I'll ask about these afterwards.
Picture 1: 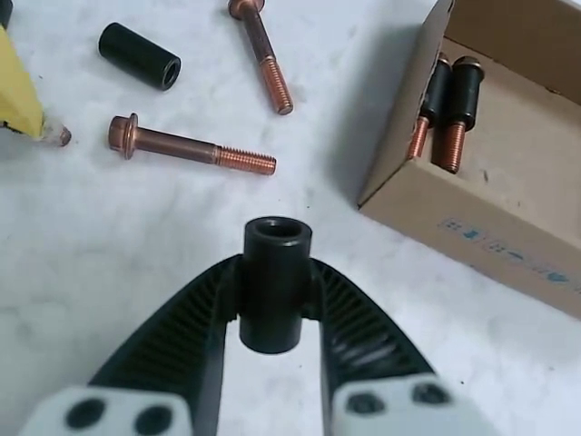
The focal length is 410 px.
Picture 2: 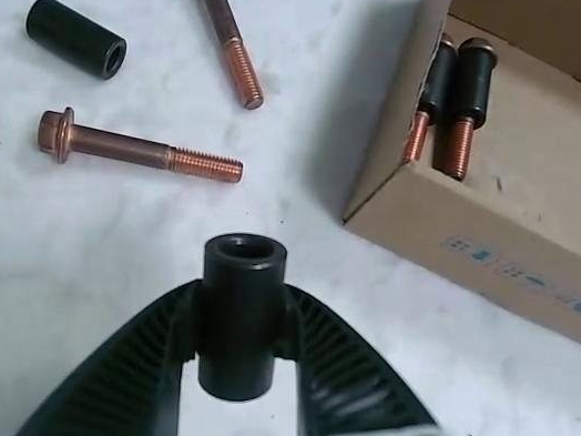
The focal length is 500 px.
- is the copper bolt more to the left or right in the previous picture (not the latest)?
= left
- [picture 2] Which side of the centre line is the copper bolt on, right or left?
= left
